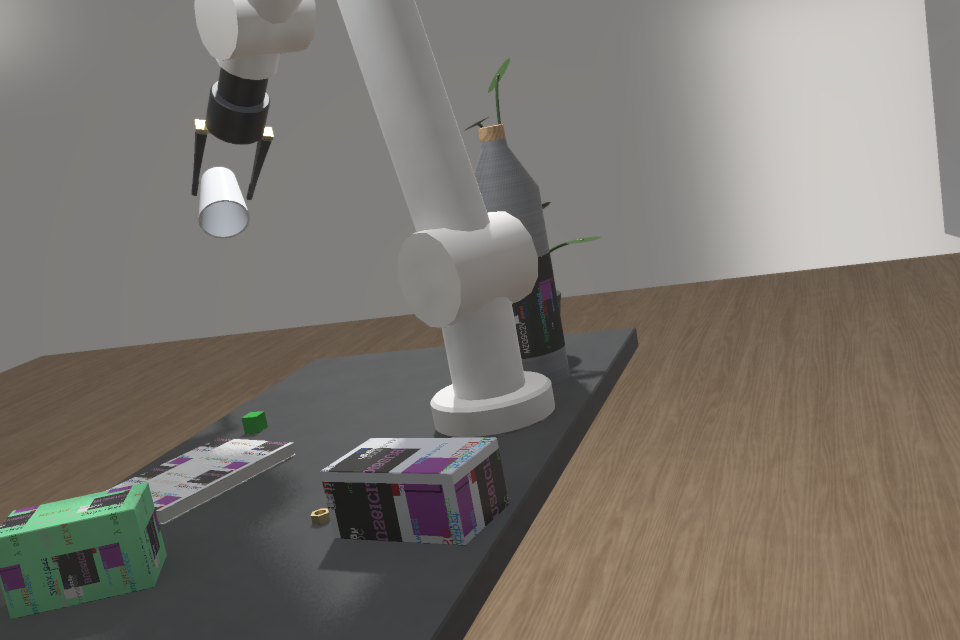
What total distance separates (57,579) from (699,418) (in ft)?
9.05

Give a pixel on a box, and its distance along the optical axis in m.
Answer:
(416, 490), 0.836 m

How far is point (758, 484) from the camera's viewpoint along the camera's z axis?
9.136 ft

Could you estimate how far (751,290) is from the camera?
16.708 ft

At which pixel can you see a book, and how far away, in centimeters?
(208, 473), 108.9 centimeters

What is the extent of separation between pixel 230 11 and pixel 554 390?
58.9 cm

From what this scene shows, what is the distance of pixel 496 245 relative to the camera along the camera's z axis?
1.08 metres

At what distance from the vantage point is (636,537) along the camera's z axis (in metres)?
2.60

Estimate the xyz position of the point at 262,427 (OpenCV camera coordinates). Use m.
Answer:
(-0.266, 0.131, 1.268)

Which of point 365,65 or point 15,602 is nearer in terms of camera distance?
point 15,602

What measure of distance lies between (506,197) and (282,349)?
185.17 inches

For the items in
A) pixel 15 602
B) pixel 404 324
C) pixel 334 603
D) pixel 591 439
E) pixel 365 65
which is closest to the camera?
pixel 334 603

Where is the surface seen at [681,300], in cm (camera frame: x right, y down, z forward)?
(100.2, -9.7, 515.3)

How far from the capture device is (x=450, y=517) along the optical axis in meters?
0.83

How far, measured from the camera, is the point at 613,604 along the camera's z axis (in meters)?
2.29

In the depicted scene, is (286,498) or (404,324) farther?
(404,324)

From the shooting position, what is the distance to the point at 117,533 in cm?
84.5

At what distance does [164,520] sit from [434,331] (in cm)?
448.1

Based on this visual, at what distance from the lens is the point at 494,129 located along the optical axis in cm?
119.4
